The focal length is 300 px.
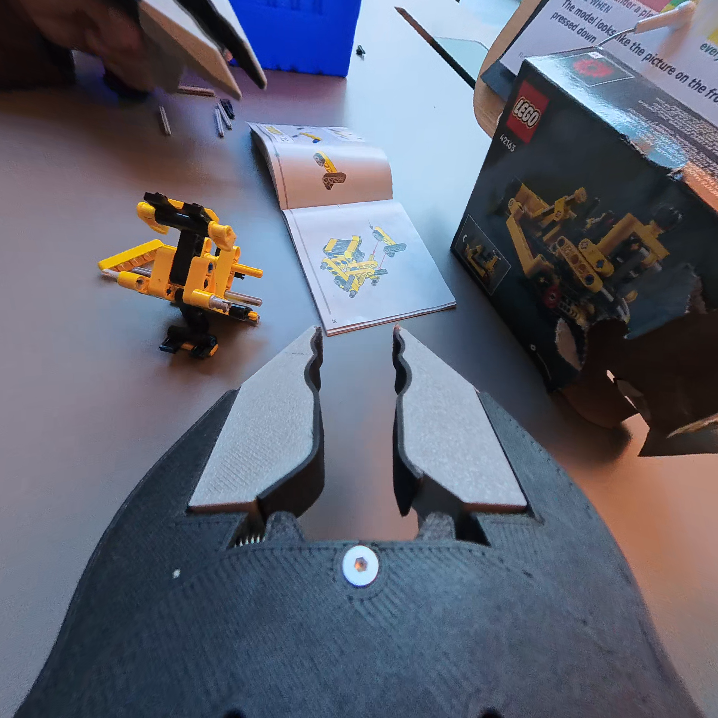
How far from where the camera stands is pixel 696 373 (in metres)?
0.125

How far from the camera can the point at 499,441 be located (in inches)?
3.05

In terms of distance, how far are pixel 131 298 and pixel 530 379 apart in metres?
0.260

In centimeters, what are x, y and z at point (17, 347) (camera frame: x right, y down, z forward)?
(-18.0, -0.6, 15.9)

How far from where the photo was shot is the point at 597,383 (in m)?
0.204

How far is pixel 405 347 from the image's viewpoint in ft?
0.386

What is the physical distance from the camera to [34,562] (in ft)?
0.398

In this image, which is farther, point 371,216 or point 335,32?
point 335,32

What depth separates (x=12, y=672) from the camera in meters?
0.107

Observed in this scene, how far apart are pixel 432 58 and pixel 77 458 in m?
0.627

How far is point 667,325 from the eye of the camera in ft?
0.410

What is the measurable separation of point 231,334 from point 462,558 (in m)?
0.170

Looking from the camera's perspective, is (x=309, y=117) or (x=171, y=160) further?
(x=309, y=117)

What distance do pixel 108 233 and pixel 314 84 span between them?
11.73 inches

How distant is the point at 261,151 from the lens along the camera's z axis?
0.253 meters

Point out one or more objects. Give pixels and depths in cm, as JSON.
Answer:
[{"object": "smooth grey counter", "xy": [77, 388], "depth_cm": 15.4}, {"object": "dark set box", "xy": [582, 241], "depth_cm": 14.9}, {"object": "instruction booklet", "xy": [349, 233], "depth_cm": 23.7}, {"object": "blue bin", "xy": [299, 35], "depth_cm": 32.4}]

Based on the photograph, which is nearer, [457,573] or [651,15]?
[457,573]

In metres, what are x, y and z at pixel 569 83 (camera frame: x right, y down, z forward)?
(0.094, -0.123, 0.135)
